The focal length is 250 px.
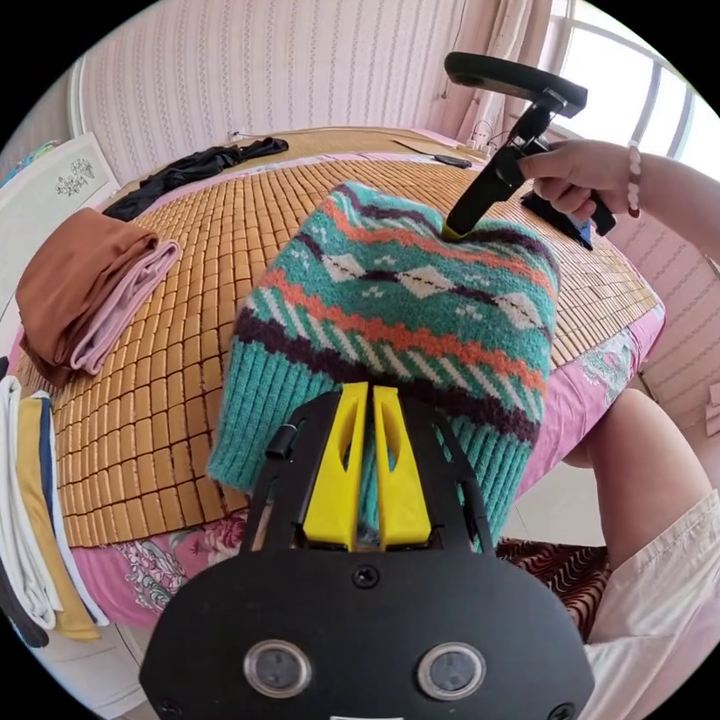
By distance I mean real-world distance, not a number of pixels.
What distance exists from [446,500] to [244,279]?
1.246ft

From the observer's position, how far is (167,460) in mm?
197

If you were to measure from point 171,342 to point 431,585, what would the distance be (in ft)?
1.185

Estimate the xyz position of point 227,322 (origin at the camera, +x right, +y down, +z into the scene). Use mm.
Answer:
(-169, -51, 289)

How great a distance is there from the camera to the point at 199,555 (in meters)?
0.153

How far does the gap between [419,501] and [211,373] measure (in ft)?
0.868

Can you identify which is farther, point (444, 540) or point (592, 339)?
point (592, 339)

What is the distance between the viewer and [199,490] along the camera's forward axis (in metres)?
0.183

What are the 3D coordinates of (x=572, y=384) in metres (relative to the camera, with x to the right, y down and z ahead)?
(0.311, 0.028, 0.275)

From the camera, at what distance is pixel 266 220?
449 millimetres

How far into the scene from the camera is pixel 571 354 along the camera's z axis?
302mm

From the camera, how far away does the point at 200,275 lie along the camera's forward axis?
0.346 metres

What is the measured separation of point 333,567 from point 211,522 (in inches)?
8.19

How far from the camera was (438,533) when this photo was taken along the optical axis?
5.5 cm

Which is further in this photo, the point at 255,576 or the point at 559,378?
the point at 559,378

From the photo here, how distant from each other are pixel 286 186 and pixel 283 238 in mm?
301

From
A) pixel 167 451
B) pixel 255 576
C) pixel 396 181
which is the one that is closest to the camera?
pixel 255 576

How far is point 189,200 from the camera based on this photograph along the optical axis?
0.560 metres

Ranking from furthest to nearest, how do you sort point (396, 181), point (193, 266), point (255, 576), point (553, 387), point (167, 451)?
point (396, 181), point (193, 266), point (553, 387), point (167, 451), point (255, 576)

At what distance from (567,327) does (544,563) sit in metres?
0.423

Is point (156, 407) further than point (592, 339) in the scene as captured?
No

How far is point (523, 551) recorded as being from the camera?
329 millimetres

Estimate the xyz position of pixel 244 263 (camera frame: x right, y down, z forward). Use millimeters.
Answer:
(-188, -159, 362)
